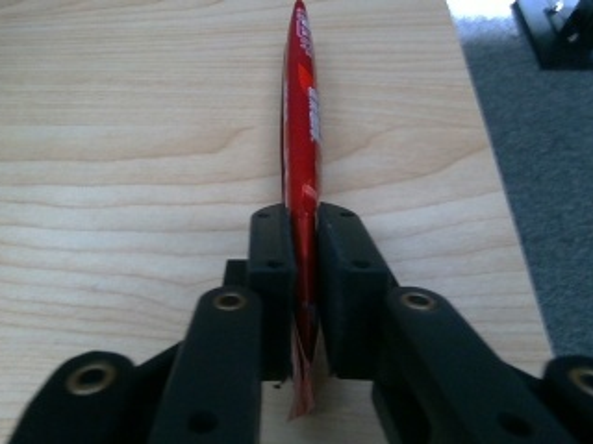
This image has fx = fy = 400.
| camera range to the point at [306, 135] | 123 millimeters |
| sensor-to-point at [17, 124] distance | 159 millimeters |
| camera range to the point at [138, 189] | 141 millimeters |
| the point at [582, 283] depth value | 786 millimeters |
